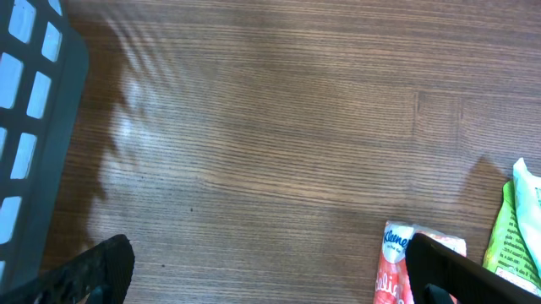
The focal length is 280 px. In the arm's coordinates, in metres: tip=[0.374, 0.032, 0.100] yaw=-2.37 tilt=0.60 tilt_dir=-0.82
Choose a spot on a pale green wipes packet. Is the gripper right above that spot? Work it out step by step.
Pale green wipes packet: at (508, 261)
Where the gripper would land: (267, 219)
Error right in the image: about 0.169 m
Error up in the image: about -0.027 m
Image right, in the arm's axes = (cos(yaw), sin(yaw)) = (cos(-2.37), sin(-2.37)) = (-0.717, -0.697)
Image up, in the arm's axes = (-sin(yaw), cos(yaw)) = (0.697, -0.717)
Move = error right * image right + error up * image up = 0.169 * (-0.717, -0.697) + (-0.027) * (0.697, -0.717) = (-0.140, -0.098) m
New position = tip + move = (0.374, 0.032) + (-0.140, -0.098) = (0.234, -0.066) m
Distance to move = sqrt((-0.140)^2 + (-0.098)^2) = 0.171 m
Lined up (within 0.02 m)? 0.171 >= 0.02, so no
